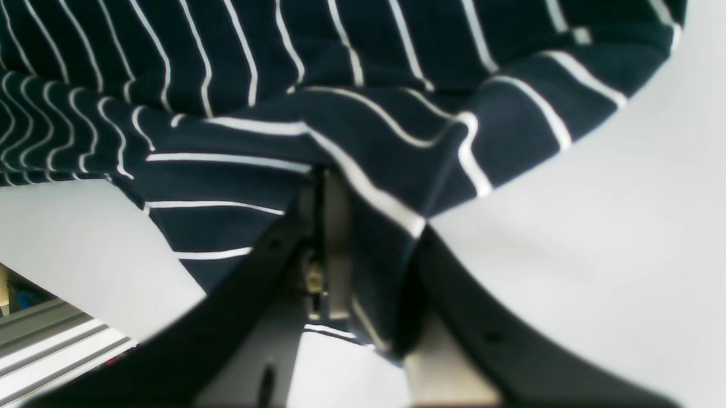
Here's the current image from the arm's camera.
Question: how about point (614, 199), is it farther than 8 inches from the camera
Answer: No.

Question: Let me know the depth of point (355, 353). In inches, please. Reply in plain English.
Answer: The distance from the camera to point (355, 353) comes out to 8.0 inches.

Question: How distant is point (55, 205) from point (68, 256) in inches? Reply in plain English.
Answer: A straight line from point (68, 256) to point (55, 205) would be 1.6 inches long.

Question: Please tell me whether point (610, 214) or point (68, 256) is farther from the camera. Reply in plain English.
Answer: Of point (610, 214) and point (68, 256), the one farther from the camera is point (68, 256).

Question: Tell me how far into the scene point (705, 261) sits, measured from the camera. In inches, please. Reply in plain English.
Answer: The estimated depth of point (705, 261) from the camera is 5.6 inches.

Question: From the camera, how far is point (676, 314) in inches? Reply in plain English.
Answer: Point (676, 314) has a depth from the camera of 5.8 inches.

